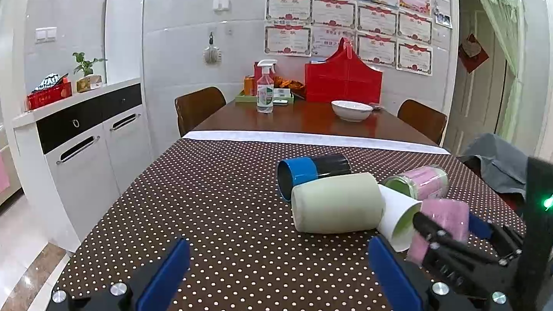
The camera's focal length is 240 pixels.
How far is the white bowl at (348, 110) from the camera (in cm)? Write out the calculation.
Physical span ≈ 14.5 cm
Opposite edges: (332, 109), (370, 113)
Span in the image = sqrt((370 - 332)^2 + (113 - 109)^2) = 38 px
Distance from the camera = focal length * physical span / span in the image = 240 * 14.5 / 38 = 91.6 cm
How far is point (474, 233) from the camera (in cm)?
18.0
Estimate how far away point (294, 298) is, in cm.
21.9
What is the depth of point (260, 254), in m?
0.28
